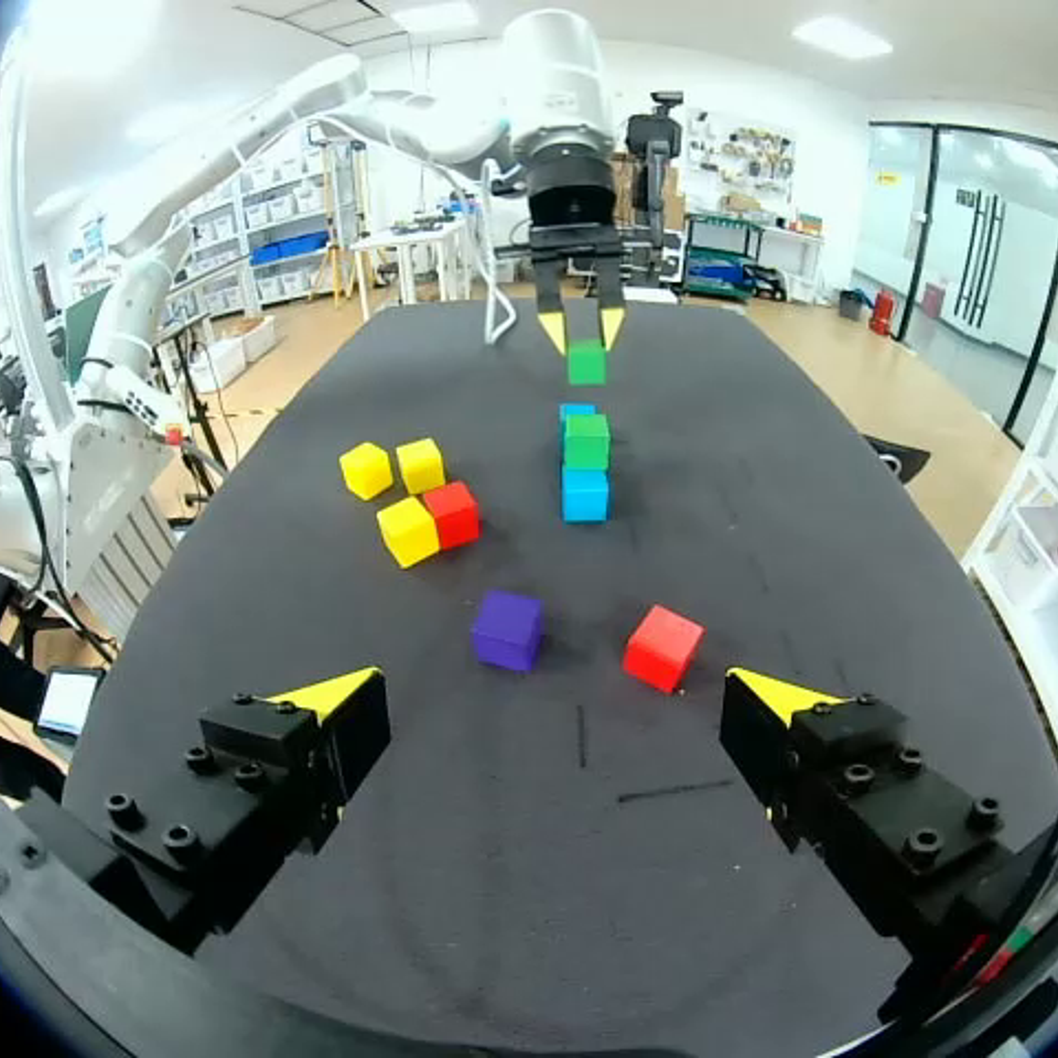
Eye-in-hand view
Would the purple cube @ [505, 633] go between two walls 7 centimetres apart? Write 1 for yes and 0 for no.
1
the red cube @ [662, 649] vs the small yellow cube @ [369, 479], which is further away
The more distant is the small yellow cube.
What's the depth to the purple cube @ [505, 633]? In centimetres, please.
Somewhere near 22.7 centimetres.
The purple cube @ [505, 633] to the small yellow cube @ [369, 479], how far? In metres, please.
Estimated: 0.193 metres.
